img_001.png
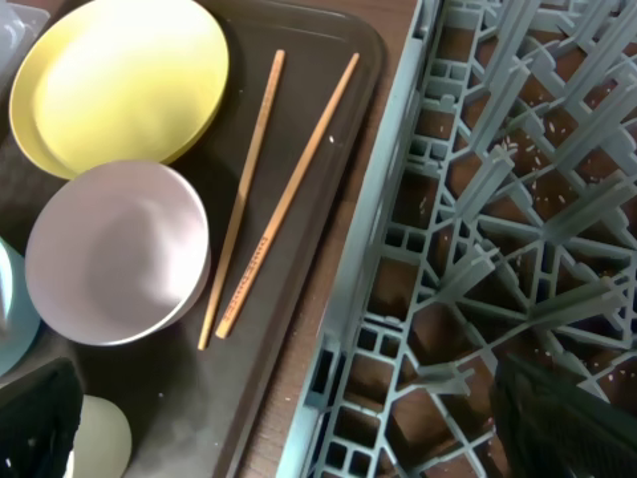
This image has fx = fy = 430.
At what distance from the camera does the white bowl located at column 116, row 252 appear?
30.2 cm
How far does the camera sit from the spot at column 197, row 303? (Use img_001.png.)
28.7 cm
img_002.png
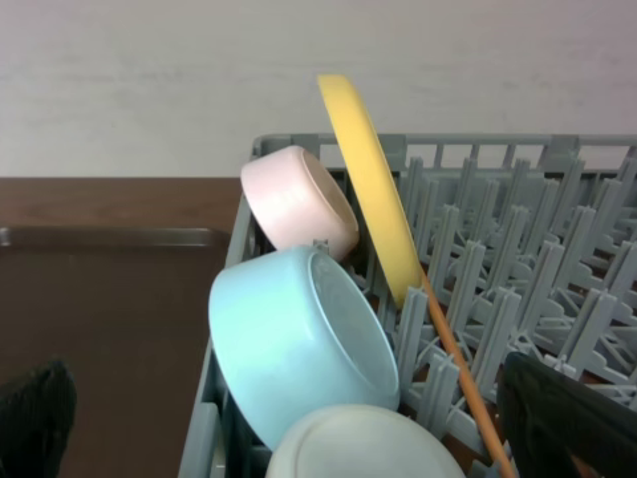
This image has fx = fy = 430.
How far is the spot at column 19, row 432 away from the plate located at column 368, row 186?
20.2 cm
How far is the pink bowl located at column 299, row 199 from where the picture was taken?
31.8 cm
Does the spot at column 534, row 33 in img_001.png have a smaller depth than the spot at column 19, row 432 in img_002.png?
no
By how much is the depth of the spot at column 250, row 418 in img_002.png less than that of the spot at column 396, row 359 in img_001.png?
7.9 cm
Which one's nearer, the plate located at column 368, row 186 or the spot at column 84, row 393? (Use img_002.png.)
the plate located at column 368, row 186
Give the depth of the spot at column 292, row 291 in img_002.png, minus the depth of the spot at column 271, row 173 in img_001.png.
-11.9 cm
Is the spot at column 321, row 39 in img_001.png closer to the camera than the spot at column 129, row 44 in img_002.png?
yes
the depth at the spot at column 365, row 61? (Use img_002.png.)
54.9 cm
